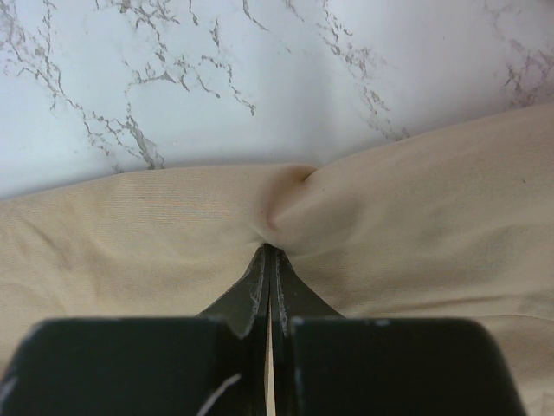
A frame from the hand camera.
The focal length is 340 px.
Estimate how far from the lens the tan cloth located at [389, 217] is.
Depth: 13 cm.
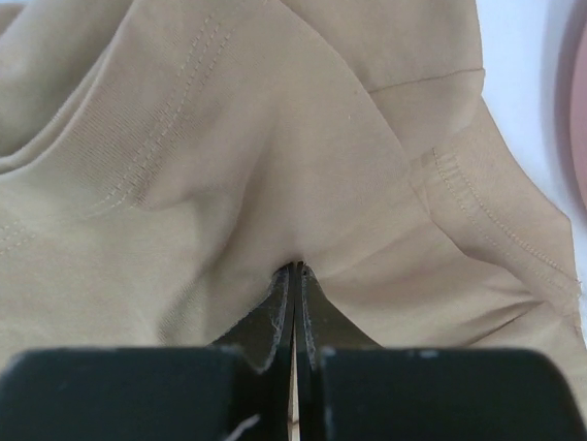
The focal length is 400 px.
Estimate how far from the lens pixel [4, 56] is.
Depth: 13 cm.
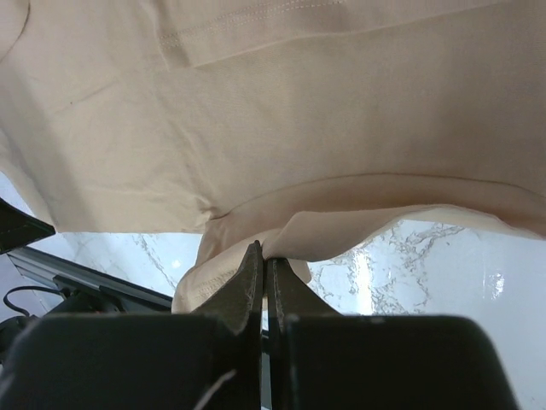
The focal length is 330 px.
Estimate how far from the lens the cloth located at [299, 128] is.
Depth: 20 cm.
